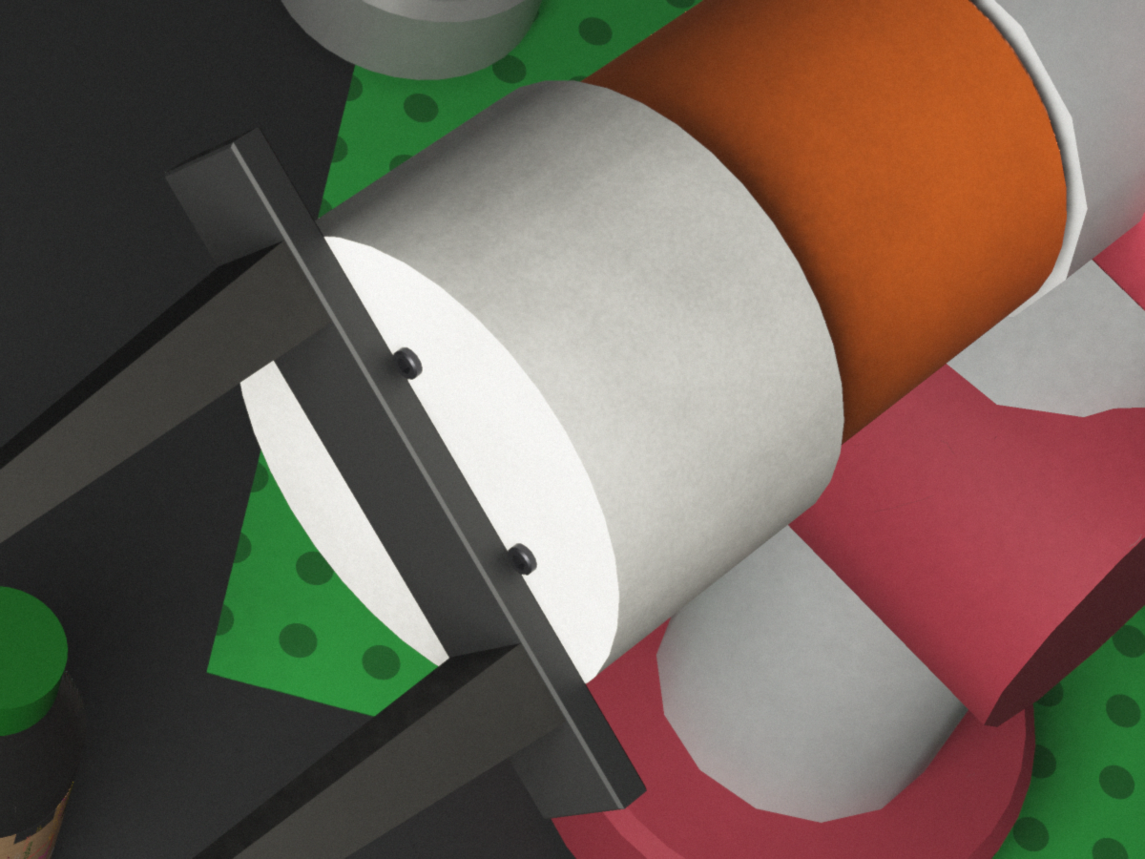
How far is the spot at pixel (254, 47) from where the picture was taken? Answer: ~42.7 inches
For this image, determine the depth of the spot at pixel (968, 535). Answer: ~32.2 inches
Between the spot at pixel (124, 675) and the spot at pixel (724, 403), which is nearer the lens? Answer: The spot at pixel (724, 403)
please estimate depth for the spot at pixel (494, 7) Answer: ~42.2 inches
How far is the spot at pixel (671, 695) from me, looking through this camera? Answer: ~37.8 inches
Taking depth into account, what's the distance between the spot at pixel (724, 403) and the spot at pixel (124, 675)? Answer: ~16.9 inches
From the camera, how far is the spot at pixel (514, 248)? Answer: ~22.2 inches
